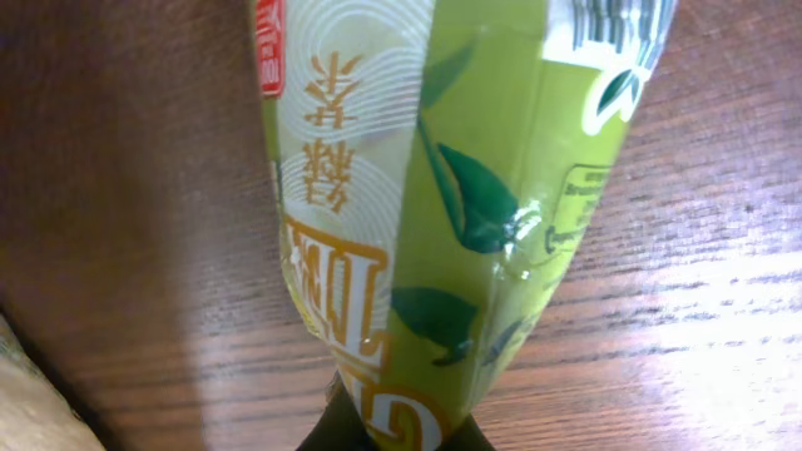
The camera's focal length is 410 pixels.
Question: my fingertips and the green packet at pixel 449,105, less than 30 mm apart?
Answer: no

